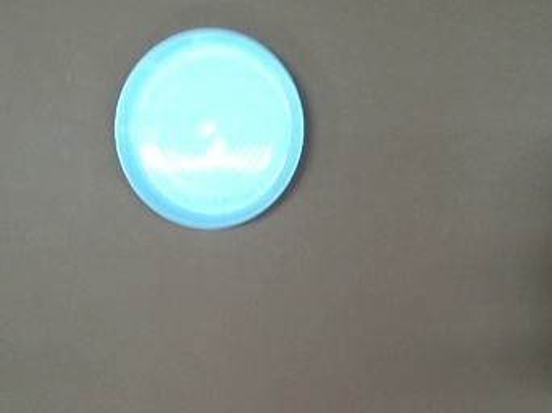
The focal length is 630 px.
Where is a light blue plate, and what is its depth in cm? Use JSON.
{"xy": [210, 126], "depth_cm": 61.0}
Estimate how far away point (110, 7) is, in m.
0.611
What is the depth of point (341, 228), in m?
0.617
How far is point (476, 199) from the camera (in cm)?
59.9
